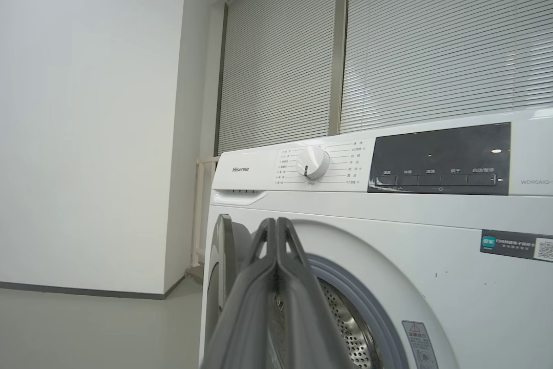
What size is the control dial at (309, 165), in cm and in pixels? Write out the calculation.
Actual size ≈ 5.1 cm
Opposite edges: (302, 175), (322, 149)
Size in the image = √((322 − 302)² + (175 − 149)²) = 33 px
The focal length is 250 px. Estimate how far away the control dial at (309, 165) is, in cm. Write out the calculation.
Distance = focal length × actual size / size in the image = 250 × 5.1 / 33 = 38.6 cm
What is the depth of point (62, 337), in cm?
115.7
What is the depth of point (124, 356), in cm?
106.6
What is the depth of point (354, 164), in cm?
37.5
